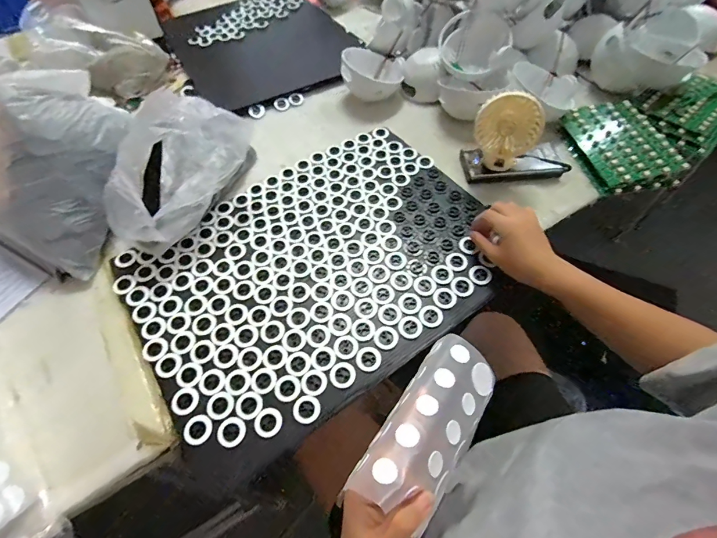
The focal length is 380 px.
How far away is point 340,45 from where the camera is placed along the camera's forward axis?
0.841 meters

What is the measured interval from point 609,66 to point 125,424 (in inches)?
35.72

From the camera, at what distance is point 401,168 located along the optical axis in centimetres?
61.4

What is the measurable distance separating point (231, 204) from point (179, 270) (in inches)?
5.09

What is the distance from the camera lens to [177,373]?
43.5cm

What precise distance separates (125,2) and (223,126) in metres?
0.427

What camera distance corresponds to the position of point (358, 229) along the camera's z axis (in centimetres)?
54.6

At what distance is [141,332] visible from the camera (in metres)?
0.466

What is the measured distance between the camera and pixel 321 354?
1.450 ft

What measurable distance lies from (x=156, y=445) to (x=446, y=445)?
30.2 cm

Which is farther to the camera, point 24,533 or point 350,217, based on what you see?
point 350,217

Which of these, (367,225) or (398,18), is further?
(398,18)

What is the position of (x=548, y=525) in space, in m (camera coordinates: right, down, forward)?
(0.131, 0.177, 0.264)

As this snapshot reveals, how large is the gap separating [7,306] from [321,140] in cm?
50.7

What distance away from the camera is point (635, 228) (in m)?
0.594

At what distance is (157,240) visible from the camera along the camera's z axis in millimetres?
490

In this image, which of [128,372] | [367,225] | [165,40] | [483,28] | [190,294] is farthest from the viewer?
[165,40]

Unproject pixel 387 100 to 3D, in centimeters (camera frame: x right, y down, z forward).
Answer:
(5.5, -32.3, 73.2)

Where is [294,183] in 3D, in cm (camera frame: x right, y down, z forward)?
(-10.0, -13.3, 60.0)

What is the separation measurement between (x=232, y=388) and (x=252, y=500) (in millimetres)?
111

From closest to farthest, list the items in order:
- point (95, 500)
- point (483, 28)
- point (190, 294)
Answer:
point (95, 500) → point (190, 294) → point (483, 28)

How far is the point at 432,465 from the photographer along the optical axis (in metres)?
0.284

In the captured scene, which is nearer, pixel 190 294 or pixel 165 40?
pixel 190 294
